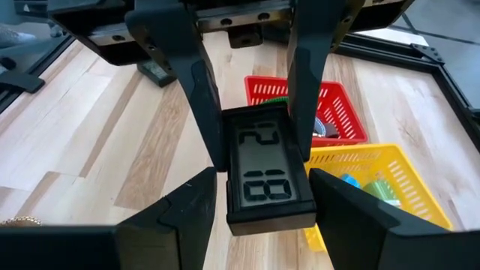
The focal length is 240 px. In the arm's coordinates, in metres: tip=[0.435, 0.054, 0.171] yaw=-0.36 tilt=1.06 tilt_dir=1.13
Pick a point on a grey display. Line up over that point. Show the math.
Grey display: at (267, 186)
Spot straight below the gripper: (263, 177)
Error right in the image ≈ 0.001 m
Error up in the image ≈ -0.007 m
Image right, in the arm's axes = (cos(yaw), sin(yaw)) = (cos(-0.36), sin(-0.36)) = (0.936, -0.352)
Image up, in the arm's axes = (-sin(yaw), cos(yaw)) = (0.352, 0.936)
Move = error right × image right + error up × image up = 0.001 × (0.936, -0.352) + (-0.007) × (0.352, 0.936) = (-0.002, -0.007) m
Target = tip + move = (0.435, 0.054) + (-0.002, -0.007) = (0.433, 0.047) m
Distance to move = √((-0.002)² + (-0.007)²) = 0.007 m
Lined up before the move (within 0.02 m)? 0.007 < 0.02, so yes
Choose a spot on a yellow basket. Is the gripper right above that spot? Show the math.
Yellow basket: at (370, 161)
Spot straight below the gripper: (263, 177)
Error right in the image ≈ 0.190 m
Error up in the image ≈ 0.126 m
Image right, in the arm's axes = (cos(yaw), sin(yaw)) = (cos(-0.36), sin(-0.36)) = (0.936, -0.352)
Image up, in the arm's axes = (-sin(yaw), cos(yaw)) = (0.352, 0.936)
Move = error right × image right + error up × image up = 0.190 × (0.936, -0.352) + 0.126 × (0.352, 0.936) = (0.222, 0.051) m
Target = tip + move = (0.435, 0.054) + (0.222, 0.051) = (0.657, 0.105) m
Distance to move = √(0.222² + 0.051²) = 0.228 m
Lined up (within 0.02 m)? 0.228 ≥ 0.02, so no
